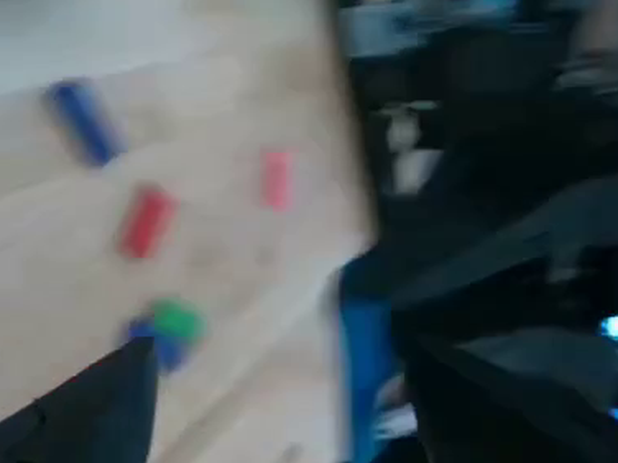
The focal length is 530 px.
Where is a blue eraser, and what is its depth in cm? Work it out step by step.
Location: (81, 114)
Edges: (62, 82), (111, 160)
Span in the image = √((111 − 62)² + (160 − 82)²) = 92 px
Physical span ≈ 5.0 cm
Distance from the camera = focal length × physical span / span in the image = 530 × 5.0 / 92 = 28.8 cm
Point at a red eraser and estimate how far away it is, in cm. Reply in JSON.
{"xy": [155, 206], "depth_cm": 34.7}
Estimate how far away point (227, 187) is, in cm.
41.0
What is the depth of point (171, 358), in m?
0.350
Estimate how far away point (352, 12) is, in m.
0.549
